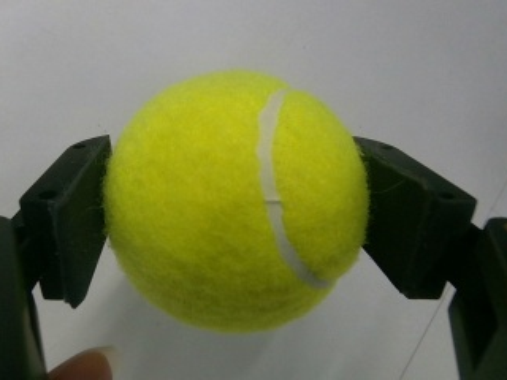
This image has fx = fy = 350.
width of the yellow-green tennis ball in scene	7 cm.
